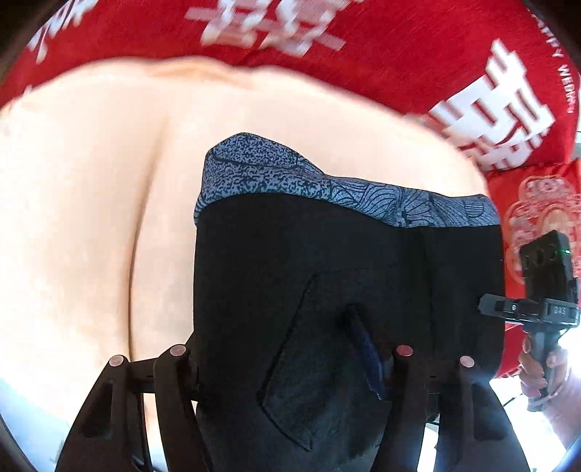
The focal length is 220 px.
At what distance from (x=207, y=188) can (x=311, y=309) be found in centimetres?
7.5

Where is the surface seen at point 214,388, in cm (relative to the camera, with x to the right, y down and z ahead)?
(-2.9, 5.3, 6.9)

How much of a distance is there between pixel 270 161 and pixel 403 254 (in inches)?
4.22

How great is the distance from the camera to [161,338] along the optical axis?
157 mm

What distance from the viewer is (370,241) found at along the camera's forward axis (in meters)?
0.130

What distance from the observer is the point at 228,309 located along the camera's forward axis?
84mm

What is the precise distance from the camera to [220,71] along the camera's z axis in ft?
0.700

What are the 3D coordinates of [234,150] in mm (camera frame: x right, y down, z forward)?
(-29, -49, 105)

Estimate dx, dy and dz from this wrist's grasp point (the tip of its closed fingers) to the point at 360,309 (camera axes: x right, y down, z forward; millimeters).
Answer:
(35, -3, -26)

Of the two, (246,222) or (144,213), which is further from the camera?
(144,213)

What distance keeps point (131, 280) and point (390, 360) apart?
0.197 meters

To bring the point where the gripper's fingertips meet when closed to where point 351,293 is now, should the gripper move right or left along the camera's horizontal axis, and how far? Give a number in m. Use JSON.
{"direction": "right", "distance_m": 0.032}

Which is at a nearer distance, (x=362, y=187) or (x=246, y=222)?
(x=246, y=222)

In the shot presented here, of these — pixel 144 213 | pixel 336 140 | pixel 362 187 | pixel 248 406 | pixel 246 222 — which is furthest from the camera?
pixel 336 140

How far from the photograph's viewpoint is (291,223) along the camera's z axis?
104 millimetres

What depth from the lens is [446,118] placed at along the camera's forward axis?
0.277 meters

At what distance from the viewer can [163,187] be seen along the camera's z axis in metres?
0.180

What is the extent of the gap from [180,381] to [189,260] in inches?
5.22

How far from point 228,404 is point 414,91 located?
404mm

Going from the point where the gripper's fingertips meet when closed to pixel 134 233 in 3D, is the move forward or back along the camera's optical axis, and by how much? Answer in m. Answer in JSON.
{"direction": "forward", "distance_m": 0.035}

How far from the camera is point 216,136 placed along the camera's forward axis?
0.671 feet

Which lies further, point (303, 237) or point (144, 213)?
point (144, 213)

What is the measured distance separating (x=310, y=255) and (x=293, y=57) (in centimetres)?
27.3

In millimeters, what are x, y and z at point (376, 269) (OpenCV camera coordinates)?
(51, 13, 127)

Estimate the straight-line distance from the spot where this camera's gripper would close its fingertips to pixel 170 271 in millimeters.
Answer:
109

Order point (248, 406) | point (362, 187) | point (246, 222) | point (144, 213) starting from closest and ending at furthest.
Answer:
point (248, 406), point (246, 222), point (362, 187), point (144, 213)

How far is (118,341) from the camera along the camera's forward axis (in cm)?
13.5
